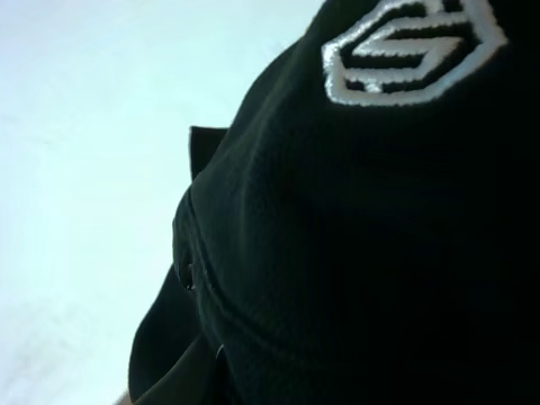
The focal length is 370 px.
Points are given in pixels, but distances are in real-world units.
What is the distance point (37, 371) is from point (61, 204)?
243 millimetres

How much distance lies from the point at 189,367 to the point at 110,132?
1.092 ft

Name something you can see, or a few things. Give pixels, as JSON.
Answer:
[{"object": "white logo", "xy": [410, 51]}]

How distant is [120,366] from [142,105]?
0.361 metres

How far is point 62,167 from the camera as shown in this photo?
1.164ft

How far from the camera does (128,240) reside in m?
0.415

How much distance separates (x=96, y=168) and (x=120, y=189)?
3.2 cm

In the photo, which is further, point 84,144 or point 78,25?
point 84,144

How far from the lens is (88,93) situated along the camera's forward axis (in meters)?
0.331

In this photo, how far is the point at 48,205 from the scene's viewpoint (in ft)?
1.213

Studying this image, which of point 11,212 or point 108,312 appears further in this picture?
point 108,312

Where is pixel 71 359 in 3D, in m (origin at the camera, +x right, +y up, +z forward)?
(-0.250, -0.198, 0.475)

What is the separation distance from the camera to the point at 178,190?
403mm

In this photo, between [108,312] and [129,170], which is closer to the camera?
[129,170]

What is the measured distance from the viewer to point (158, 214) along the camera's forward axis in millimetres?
409

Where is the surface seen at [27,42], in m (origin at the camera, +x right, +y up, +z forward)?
(-0.192, 0.128, 0.300)

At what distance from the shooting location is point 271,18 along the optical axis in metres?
0.343

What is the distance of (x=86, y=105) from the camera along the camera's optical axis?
0.335 m
